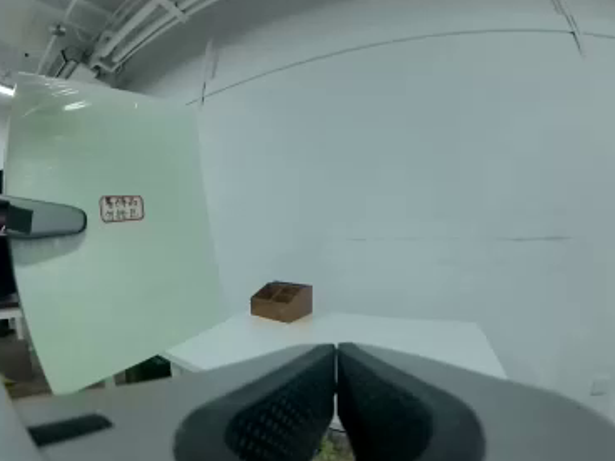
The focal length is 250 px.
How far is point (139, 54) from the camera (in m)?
2.34
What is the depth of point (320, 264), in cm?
128.7
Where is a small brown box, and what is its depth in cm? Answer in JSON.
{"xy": [281, 298], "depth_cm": 96.7}
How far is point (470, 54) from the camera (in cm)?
105.2
